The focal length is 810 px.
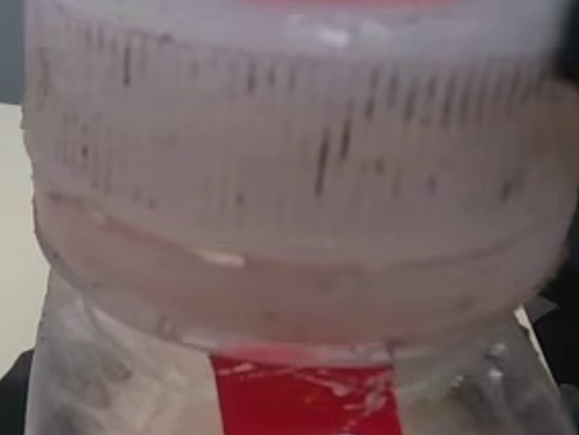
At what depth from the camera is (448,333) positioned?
0.205ft

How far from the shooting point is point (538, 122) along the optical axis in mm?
62

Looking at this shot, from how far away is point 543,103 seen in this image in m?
0.063

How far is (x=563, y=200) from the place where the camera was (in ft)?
0.216
